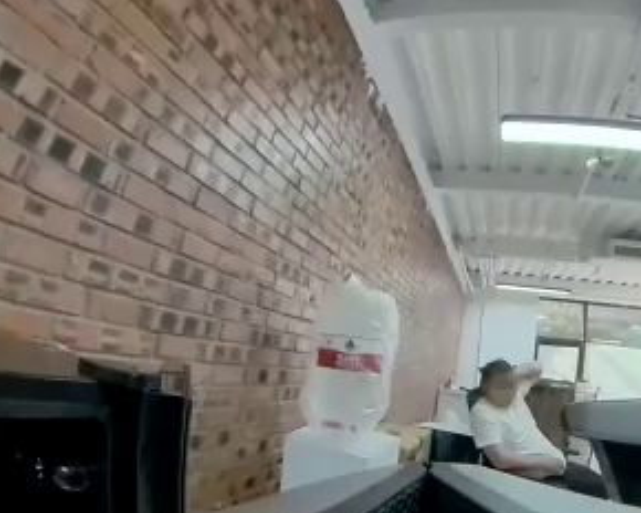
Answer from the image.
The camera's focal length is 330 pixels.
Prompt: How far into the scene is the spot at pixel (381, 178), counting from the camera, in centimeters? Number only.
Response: 182.6

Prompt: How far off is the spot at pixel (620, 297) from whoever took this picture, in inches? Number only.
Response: 138.7

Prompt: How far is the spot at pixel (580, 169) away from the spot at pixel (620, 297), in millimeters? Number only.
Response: 2785

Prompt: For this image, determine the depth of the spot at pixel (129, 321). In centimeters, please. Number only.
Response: 69.4

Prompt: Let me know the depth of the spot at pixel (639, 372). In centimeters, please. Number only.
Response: 330.8

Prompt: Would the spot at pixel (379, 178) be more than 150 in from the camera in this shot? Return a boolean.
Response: False

